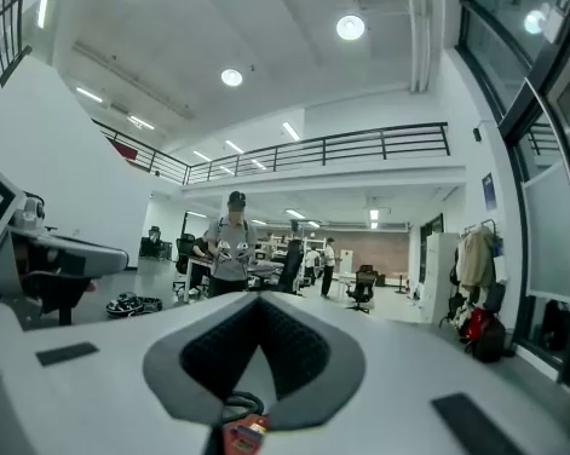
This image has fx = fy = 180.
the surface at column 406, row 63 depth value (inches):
114.5
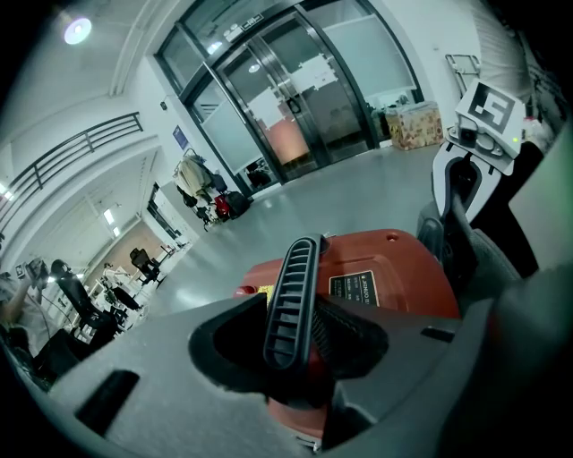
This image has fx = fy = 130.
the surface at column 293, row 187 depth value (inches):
81.2
